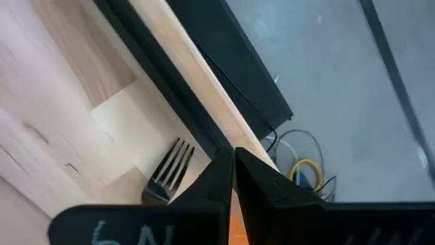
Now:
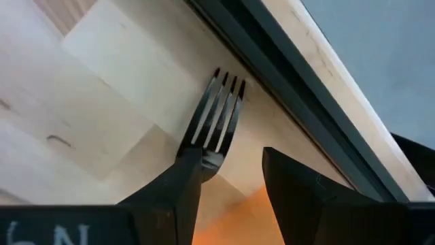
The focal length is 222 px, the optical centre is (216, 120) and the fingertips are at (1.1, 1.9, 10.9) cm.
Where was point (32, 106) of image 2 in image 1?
[62, 144]
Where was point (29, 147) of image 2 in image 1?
[52, 169]
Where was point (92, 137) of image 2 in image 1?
[93, 168]
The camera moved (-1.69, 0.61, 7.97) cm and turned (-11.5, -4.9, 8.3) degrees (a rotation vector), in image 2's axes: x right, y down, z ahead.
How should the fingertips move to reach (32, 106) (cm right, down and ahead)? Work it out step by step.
Same point in image 1: (62, 144)
Lens distortion: small
With the camera's turn undone = (62, 144) rotated by (11.5, 4.9, -8.3) degrees = (92, 119)
Shift in x = 92 − 32 = 60 px
Pixels from centre = 92 − 216 = -124 px
Depth = (focal length × move right − pixels from centre × move ahead) ÷ shift = (222 × (-1.69) − (-124) × 7.97) ÷ 60 = (-375.18 − (-988.28)) ÷ 60 = 613.1 ÷ 60 = 10.2 cm
Right of the camera ≈ -8.6 cm
Down from the camera ≈ -0.6 cm
Offset = (right, down, depth) − fingertips = (-8.6, -0.6, 10.2) − (1.1, 1.9, 10.9) = (-9.7, -2.5, -0.7) cm
Between the fingers? no
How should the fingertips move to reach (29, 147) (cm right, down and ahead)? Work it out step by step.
Same point in image 1: (52, 169)
Lens distortion: small
With the camera's turn undone = (52, 169) rotated by (11.5, 4.9, -8.3) degrees = (89, 142)
Shift in x = 89 − 29 = 60 px
Pixels from centre = 89 − 216 = -127 px
Depth = (focal length × move right − pixels from centre × move ahead) ÷ shift = (222 × (-1.69) − (-127) × 7.97) ÷ 60 = (-375.18 − (-1012.19)) ÷ 60 = 637.01 ÷ 60 = 10.6 cm
Right of the camera ≈ -9.1 cm
Down from the camera ≈ 1.3 cm
Offset = (right, down, depth) − fingertips = (-9.1, 1.3, 10.6) − (1.1, 1.9, 10.9) = (-10.2, -0.6, -0.3) cm
Between the fingers? no
